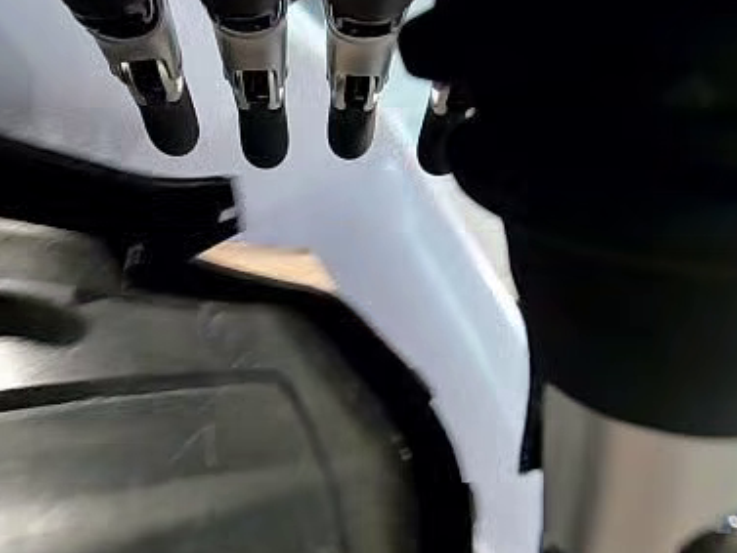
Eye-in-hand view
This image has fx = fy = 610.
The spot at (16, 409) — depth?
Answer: The depth is 14.1 cm.
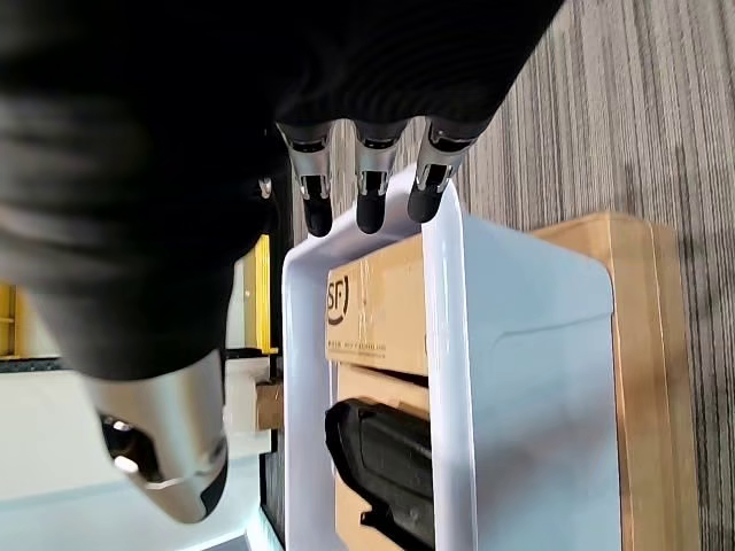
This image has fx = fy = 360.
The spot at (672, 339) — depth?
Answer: The depth is 42.5 cm.
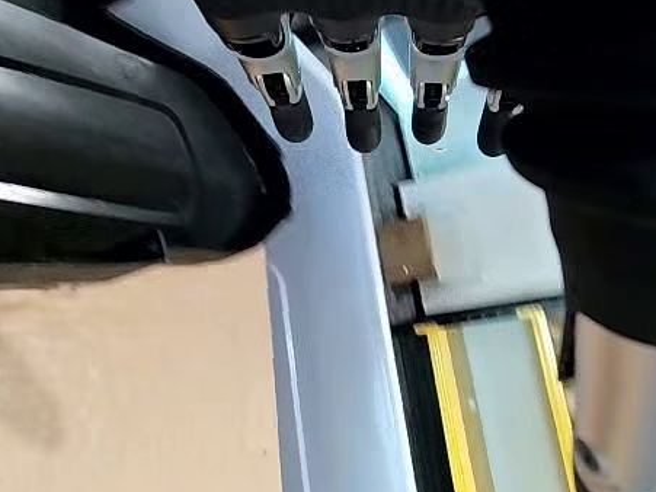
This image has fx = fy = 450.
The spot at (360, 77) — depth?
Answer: The depth is 17.0 cm.
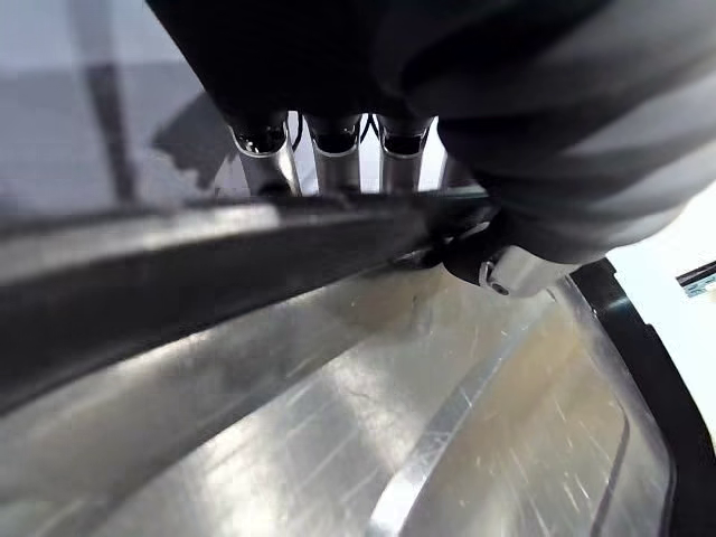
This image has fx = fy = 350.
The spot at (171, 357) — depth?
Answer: The depth is 9.7 cm.
